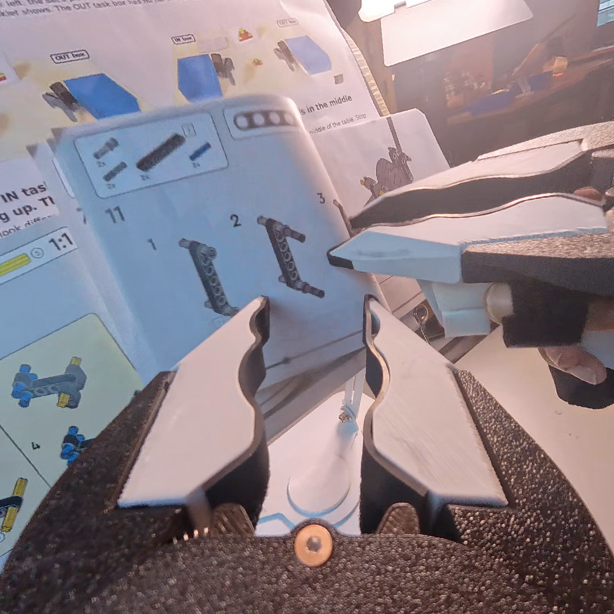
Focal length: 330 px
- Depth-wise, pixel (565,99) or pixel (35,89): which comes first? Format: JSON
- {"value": "pixel (35,89)"}
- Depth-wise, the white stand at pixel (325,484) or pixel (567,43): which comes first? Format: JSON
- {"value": "white stand at pixel (325,484)"}
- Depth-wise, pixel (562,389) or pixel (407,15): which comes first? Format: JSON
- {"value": "pixel (562,389)"}
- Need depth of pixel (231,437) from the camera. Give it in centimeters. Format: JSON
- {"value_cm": 7.3}
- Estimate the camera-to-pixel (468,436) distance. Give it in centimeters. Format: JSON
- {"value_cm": 7.1}
